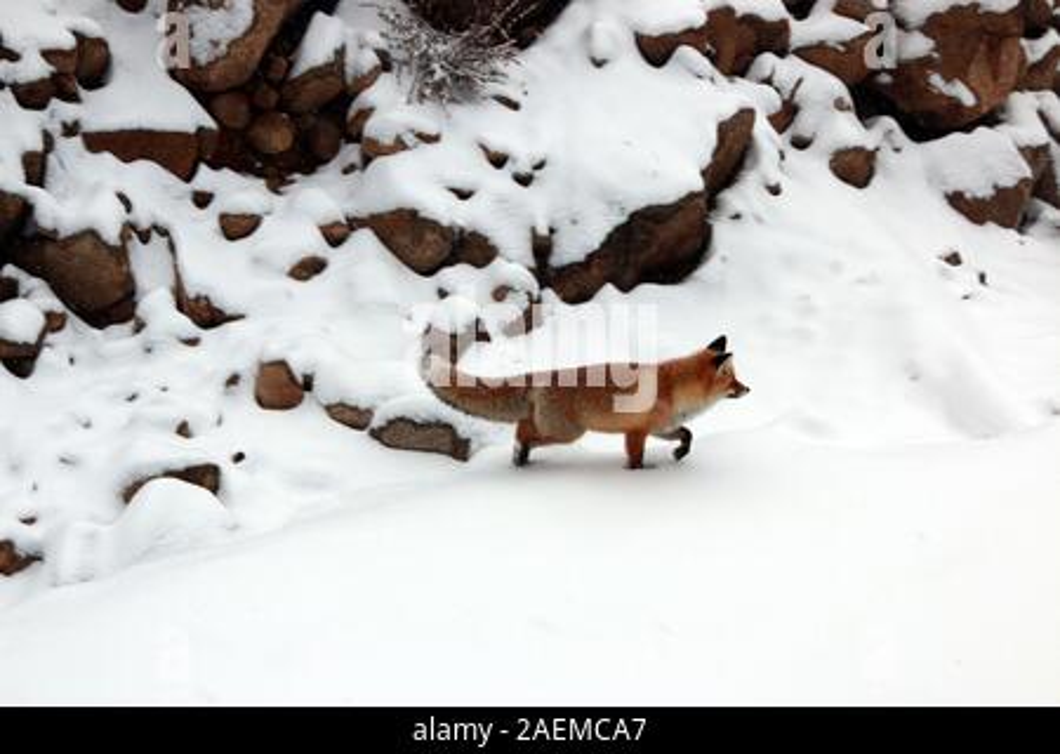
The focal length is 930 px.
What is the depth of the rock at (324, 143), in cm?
755.1
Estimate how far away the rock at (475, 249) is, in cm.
703.1
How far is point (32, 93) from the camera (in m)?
6.61
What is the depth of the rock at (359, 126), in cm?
746.5
